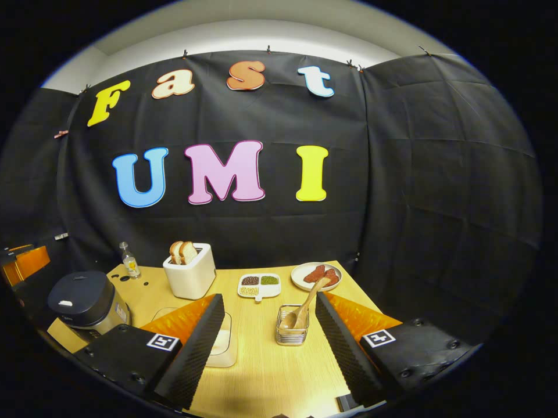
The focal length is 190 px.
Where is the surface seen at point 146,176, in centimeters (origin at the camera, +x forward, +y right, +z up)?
(76.1, -67.3, 19.8)

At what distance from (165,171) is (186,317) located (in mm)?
912

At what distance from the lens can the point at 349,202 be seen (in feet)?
3.436

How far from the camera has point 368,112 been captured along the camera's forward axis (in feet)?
3.158

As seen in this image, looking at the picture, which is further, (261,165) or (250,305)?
(261,165)

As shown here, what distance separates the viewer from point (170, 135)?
766 mm

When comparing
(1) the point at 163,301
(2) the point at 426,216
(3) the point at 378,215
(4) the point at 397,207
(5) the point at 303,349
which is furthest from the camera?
(3) the point at 378,215

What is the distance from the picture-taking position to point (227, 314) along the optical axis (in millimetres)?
498

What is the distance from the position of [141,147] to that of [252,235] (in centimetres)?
81.3

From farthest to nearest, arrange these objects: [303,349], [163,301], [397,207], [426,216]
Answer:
[397,207] > [426,216] > [163,301] > [303,349]

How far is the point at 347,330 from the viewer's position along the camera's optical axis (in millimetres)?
77

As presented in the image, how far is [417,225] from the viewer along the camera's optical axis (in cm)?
74.5

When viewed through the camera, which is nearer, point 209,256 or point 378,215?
point 209,256

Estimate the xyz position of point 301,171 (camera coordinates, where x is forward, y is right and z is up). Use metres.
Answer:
(0.949, 0.118, 0.221)

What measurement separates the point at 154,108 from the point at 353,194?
127.9 cm

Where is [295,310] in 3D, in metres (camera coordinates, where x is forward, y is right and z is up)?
(0.411, 0.047, -0.293)

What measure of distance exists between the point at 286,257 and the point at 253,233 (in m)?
0.249

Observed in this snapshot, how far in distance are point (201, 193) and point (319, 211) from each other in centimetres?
63.0

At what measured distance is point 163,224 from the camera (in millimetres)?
824

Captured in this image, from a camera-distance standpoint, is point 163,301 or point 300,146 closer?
point 163,301

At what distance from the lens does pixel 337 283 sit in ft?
2.096

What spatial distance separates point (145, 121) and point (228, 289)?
104.0 cm

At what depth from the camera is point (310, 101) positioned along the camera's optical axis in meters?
0.891
